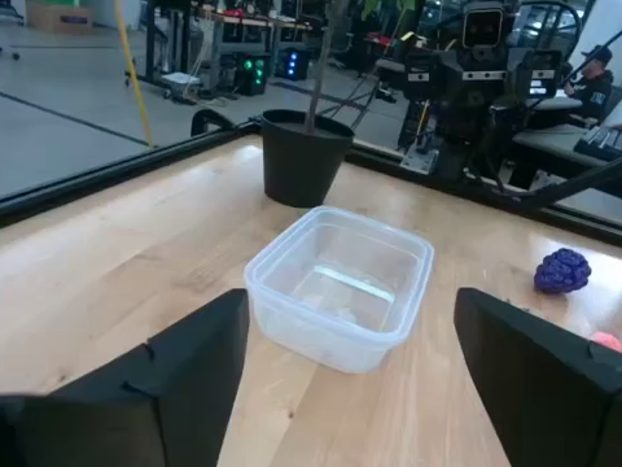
> Find the depth of point <293, 34>. Measure in inches. Round it.
189 inches
> Say the depth of point <195, 96>. Measure in inches. Round it.
173 inches
> Quick one: depth of point <364, 151>? Measure in inches. Round it.
31 inches
> What's the distance between point <364, 151> and point <195, 96>? Measure in inches. Round it.
159 inches
> How far from the camera would you say point <108, 144> is? Measure in inches. Round it.
114 inches
